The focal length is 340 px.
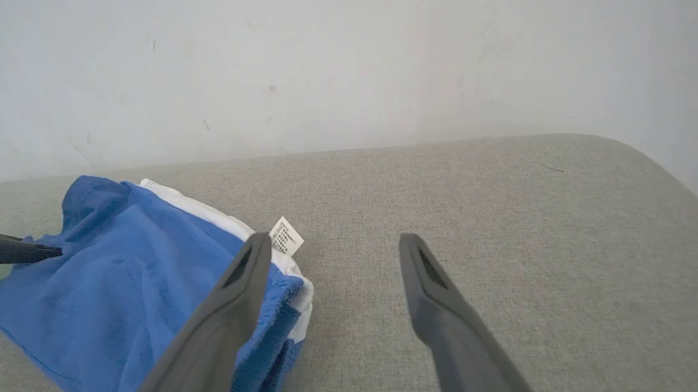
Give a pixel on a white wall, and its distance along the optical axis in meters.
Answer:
(339, 44), 0.459 meters

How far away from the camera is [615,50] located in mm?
437

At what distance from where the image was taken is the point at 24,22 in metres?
0.464

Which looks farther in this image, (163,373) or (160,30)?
(160,30)

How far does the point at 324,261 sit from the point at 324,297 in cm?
3.3

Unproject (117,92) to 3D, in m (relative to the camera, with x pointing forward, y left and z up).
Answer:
(0.520, 0.361, 0.162)

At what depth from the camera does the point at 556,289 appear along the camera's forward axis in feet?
0.701

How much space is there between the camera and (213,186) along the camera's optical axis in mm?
364

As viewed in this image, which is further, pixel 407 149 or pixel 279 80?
pixel 279 80

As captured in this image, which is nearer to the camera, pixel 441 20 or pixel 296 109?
pixel 441 20

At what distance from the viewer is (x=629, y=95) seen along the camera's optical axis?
467 millimetres

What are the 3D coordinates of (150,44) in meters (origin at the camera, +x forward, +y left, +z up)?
(0.474, 0.279, 0.212)

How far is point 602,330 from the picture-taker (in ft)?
0.619

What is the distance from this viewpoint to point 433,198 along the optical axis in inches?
11.85

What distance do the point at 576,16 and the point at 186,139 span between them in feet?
1.890

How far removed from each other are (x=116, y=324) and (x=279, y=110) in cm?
39.1

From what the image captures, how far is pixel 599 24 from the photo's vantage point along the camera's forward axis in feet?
1.386

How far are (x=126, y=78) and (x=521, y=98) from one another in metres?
0.577
